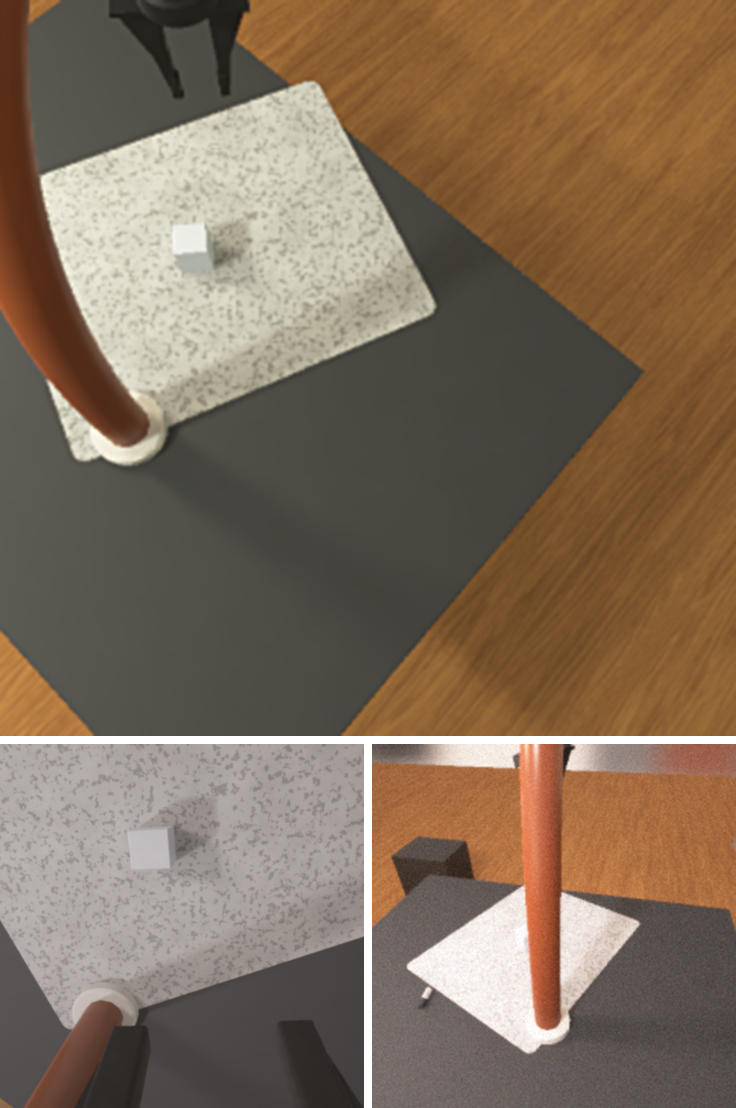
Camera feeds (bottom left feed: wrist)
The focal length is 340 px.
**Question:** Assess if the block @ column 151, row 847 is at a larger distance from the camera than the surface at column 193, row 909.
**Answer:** No

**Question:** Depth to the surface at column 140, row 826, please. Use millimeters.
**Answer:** Around 415 mm

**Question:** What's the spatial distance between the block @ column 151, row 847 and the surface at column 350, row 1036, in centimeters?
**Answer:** Around 39.0 cm

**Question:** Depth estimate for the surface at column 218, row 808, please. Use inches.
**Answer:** Around 15.8 in

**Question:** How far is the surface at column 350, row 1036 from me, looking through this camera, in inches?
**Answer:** Around 19.2 in

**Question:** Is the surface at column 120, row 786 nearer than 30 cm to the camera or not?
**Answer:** No

